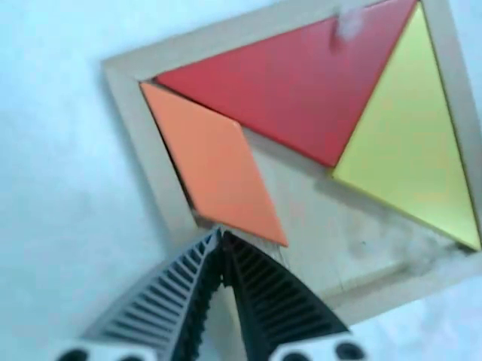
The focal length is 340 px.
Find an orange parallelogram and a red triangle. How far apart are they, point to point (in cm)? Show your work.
Orange parallelogram: pixel (218, 169), depth ≈ 11.7 cm
Red triangle: pixel (300, 83), depth ≈ 11.6 cm
Gap in the image plane ≈ 4.1 cm
Depth gap = 11.7 − 11.6 = 0.1 cm
Straight-line distance = √(gap in the image plane² + depth gap²) = √(4.1² + 0.1²) = 4.1 cm
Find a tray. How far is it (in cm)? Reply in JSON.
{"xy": [129, 112], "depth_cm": 11.1}
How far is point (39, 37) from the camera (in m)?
0.111
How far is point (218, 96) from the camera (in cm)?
11.4
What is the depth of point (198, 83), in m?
0.112
